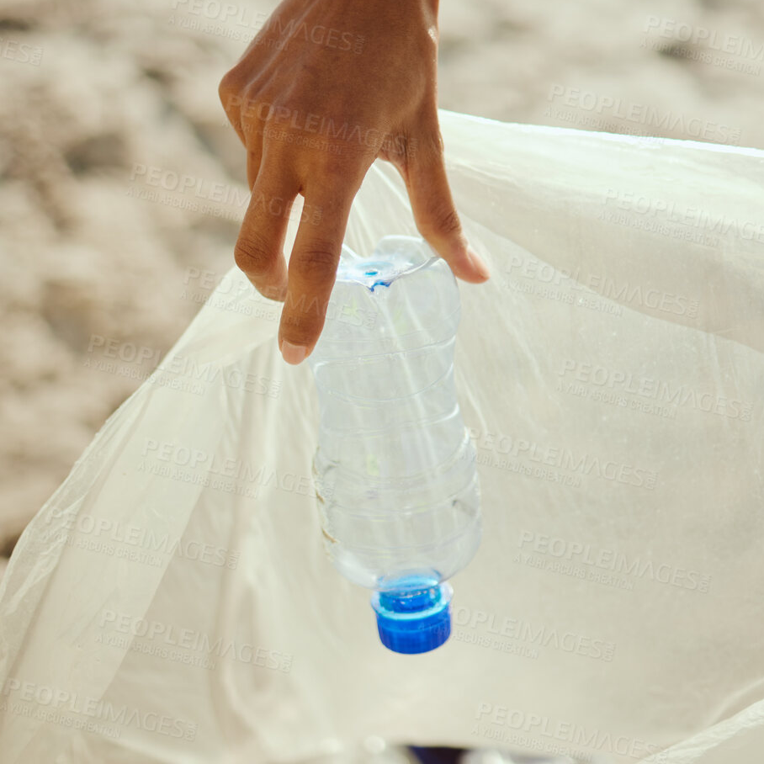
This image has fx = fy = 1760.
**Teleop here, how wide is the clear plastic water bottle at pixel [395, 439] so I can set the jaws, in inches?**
2.4 inches.

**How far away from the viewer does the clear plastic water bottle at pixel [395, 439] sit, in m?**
0.736 metres.

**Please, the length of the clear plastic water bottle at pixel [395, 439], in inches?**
6.7 inches.

